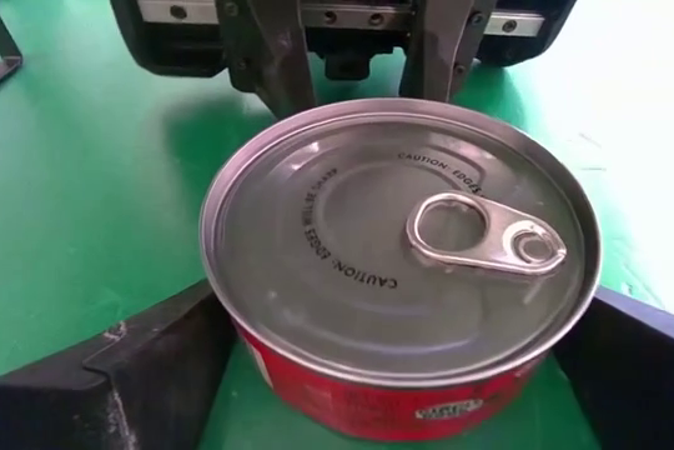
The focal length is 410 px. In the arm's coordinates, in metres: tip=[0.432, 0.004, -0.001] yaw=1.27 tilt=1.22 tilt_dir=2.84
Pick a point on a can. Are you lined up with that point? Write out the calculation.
Can: pixel (398, 261)
Spot straight below the gripper: (400, 294)
Error right in the picture ≈ -0.002 m
Error up in the picture ≈ -0.007 m (as if seen from straight overhead; perspective puts the point's pixel above the landing spot)
Picture right, in the arm's axes = (cos(yaw), sin(yaw)) = (cos(1.27), sin(1.27)) = (0.296, 0.955)
Picture up, in the arm's axes = (-sin(yaw), cos(yaw)) = (-0.955, 0.296)
Move = error right · picture right + error up · picture up = -0.002 · (0.296, 0.955) + (-0.007) · (-0.955, 0.296) = (0.006, -0.004) m
Target = tip + move = (0.432, 0.004) + (0.006, -0.004) = (0.438, 0.000) m
Length of the move = √(0.006² + (-0.004)²) = 0.007 m
Lined up (within 0.02 m)? 0.007 < 0.02, so yes
